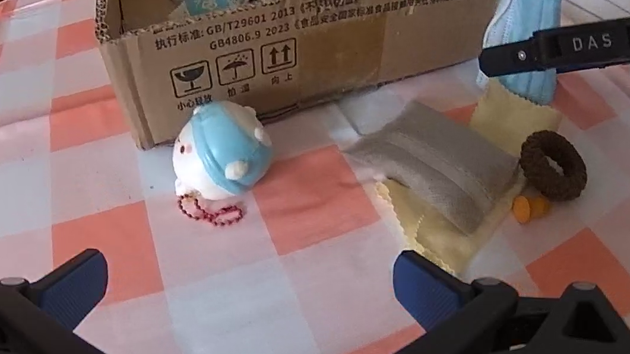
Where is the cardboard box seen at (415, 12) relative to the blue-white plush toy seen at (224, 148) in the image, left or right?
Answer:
right
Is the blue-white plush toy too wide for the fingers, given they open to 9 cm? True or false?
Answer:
false
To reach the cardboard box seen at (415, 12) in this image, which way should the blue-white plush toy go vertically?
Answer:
up
